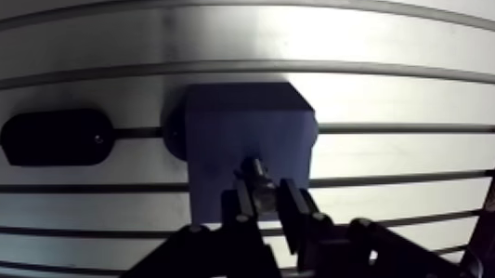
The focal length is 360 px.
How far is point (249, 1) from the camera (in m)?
0.24
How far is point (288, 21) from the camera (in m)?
0.24
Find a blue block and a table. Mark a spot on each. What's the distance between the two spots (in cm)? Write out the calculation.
Blue block: at (227, 133), depth ≈ 20.3 cm
Table: at (368, 36), depth ≈ 23.8 cm
Gap across the image ≈ 13.6 cm
Depth gap = 23.8 - 20.3 = 3.5 cm
Distance = √(gap across the image² + depth gap²) = √(13.6² + 3.5²) = 14.0 cm
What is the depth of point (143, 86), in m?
0.26
